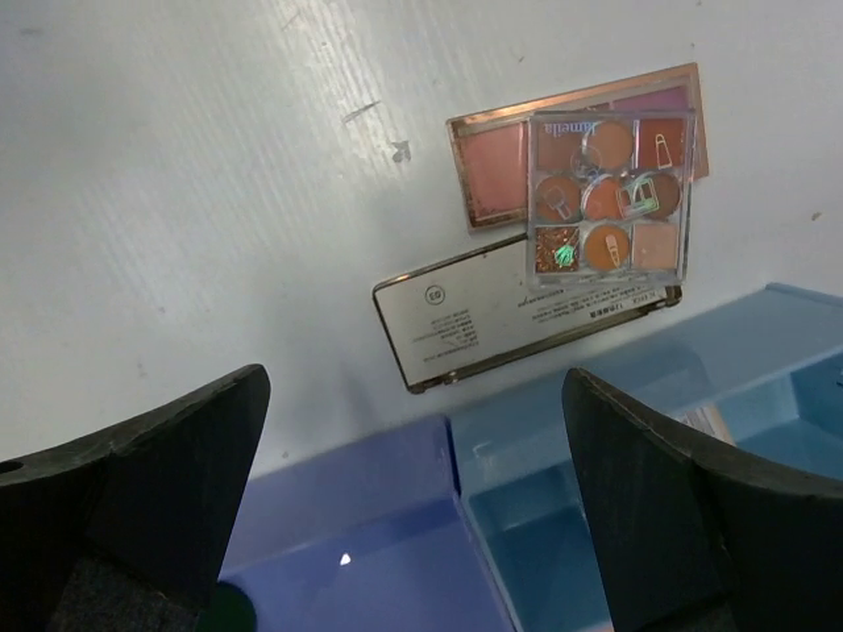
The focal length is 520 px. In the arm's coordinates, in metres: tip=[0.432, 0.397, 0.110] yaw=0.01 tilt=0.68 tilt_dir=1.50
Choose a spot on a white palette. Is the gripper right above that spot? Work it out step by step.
White palette: at (474, 321)
Going straight down, the gripper lands at: (409, 322)
Offset right in the image ≈ 0.028 m
Offset up in the image ≈ 0.001 m
Image right, in the arm's axes = (cos(yaw), sin(yaw)) = (cos(0.01), sin(0.01)) = (1.000, 0.010)
Image up, in the arm's axes = (-sin(yaw), cos(yaw)) = (-0.010, 1.000)
Move = offset right × image right + offset up × image up = 0.028 × (1.000, 0.010) + 0.001 × (-0.010, 1.000) = (0.028, 0.001) m
New position = tip + move = (0.432, 0.397) + (0.028, 0.001) = (0.460, 0.398) m
Length of the move = √(0.028² + 0.001²) = 0.028 m
Lined up (within 0.02 m)? 0.028 ≥ 0.02, so no
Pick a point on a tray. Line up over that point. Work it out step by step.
Tray: at (370, 553)
Going straight down, the gripper lands at: (409, 322)
Offset right in the image ≈ -0.017 m
Offset up in the image ≈ -0.085 m
Image right, in the arm's axes = (cos(yaw), sin(yaw)) = (cos(0.01), sin(0.01)) = (1.000, 0.010)
Image up, in the arm's axes = (-sin(yaw), cos(yaw)) = (-0.010, 1.000)
Move = offset right × image right + offset up × image up = -0.017 × (1.000, 0.010) + (-0.085) × (-0.010, 1.000) = (-0.016, -0.085) m
New position = tip + move = (0.432, 0.397) + (-0.016, -0.085) = (0.416, 0.312) m
Length of the move = √((-0.016)² + (-0.085)²) = 0.086 m
Lined up to begin with (within 0.02 m)? 0.086 ≥ 0.02, so no
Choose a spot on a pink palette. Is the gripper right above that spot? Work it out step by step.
Pink palette: at (495, 171)
Going straight down, the gripper lands at: (409, 322)
Offset right in the image ≈ 0.036 m
Offset up in the image ≈ 0.064 m
Image right, in the arm's axes = (cos(yaw), sin(yaw)) = (cos(0.01), sin(0.01)) = (1.000, 0.010)
Image up, in the arm's axes = (-sin(yaw), cos(yaw)) = (-0.010, 1.000)
Move = offset right × image right + offset up × image up = 0.036 × (1.000, 0.010) + 0.064 × (-0.010, 1.000) = (0.035, 0.064) m
New position = tip + move = (0.432, 0.397) + (0.035, 0.064) = (0.467, 0.461) m
Length of the move = √(0.035² + 0.064²) = 0.073 m
Lined up (within 0.02 m)? 0.073 ≥ 0.02, so no
